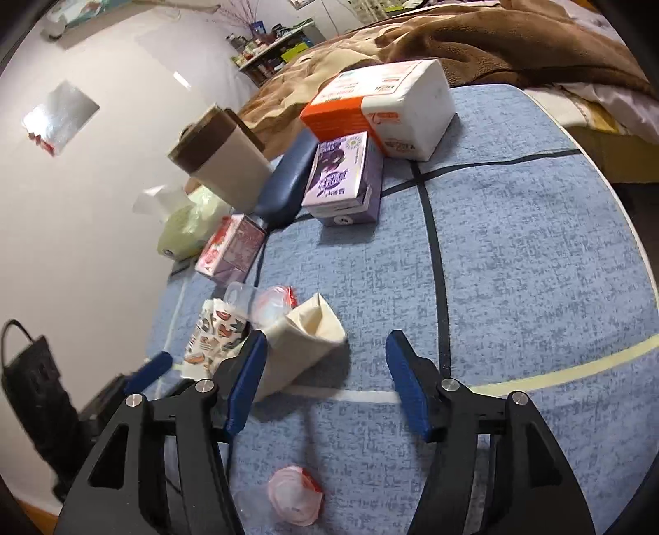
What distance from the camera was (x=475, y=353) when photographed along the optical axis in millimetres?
110

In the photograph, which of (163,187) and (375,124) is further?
(163,187)

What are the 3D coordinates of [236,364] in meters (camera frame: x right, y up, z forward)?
(-0.033, -0.034, 0.088)

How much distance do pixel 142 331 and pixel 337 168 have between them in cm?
127.9

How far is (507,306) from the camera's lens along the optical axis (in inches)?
4.30

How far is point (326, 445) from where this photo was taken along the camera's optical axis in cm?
12.9

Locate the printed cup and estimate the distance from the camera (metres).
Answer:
(214,338), 0.188 metres

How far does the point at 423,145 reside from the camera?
0.576 ft

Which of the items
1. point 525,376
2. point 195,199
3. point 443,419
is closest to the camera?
point 443,419

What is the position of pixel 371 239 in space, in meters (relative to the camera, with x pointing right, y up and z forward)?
(0.035, 0.025, 0.183)

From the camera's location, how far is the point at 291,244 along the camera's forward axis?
0.231 meters

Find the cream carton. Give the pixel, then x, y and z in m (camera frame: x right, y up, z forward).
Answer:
(305,346), at (-0.009, -0.038, 0.129)

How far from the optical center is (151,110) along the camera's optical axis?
1010mm

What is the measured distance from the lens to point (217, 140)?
0.228 m

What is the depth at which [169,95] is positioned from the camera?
1092 millimetres

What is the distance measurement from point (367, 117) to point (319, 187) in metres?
0.072

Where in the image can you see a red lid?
(295, 492)

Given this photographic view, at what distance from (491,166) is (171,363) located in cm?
31.7

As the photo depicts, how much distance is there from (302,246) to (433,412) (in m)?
0.179

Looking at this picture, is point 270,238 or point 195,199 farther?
point 195,199
